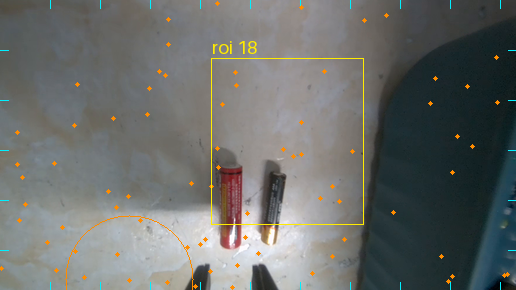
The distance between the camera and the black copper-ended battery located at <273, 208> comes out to 11.9 cm.
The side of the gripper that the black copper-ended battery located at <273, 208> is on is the right.
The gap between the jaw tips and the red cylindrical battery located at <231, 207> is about 3.2 cm.
